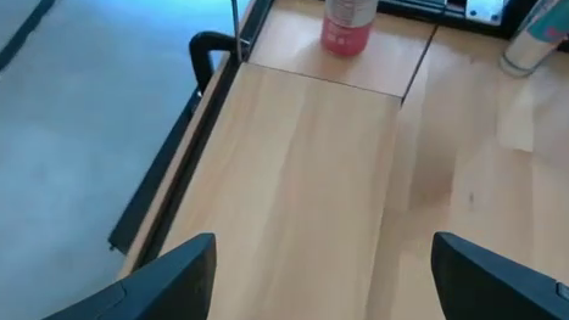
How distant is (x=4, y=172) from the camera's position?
1.391 meters

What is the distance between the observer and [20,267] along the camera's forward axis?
4.039ft

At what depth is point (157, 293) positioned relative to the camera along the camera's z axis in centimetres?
6.9

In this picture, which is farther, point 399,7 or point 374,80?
point 399,7

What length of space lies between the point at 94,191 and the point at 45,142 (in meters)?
0.295

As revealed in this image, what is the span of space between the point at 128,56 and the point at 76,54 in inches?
8.71

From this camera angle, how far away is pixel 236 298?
0.349 metres

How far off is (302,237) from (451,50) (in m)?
0.373

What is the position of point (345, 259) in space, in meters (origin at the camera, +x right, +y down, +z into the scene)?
(0.057, 0.094, 0.368)

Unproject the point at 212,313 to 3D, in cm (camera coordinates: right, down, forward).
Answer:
(-6.4, 13.6, 34.2)

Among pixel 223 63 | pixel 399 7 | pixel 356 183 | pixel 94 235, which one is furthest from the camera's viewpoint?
pixel 94 235

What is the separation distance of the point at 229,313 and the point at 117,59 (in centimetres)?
157.3

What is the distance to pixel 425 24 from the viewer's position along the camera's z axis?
0.595 meters

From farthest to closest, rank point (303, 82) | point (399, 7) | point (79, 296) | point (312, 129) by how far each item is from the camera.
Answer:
point (79, 296)
point (399, 7)
point (303, 82)
point (312, 129)

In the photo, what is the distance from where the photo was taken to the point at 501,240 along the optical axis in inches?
16.84

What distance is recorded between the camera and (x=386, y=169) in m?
0.418

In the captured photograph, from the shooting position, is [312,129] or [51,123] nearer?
[312,129]

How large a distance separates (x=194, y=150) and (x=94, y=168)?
3.668 feet

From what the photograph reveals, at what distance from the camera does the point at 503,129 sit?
0.503m

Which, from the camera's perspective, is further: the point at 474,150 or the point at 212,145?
the point at 474,150

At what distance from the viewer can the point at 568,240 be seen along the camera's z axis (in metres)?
0.429

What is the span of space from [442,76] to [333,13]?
17.5 cm

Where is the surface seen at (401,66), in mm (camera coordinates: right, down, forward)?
(162, -129, 553)
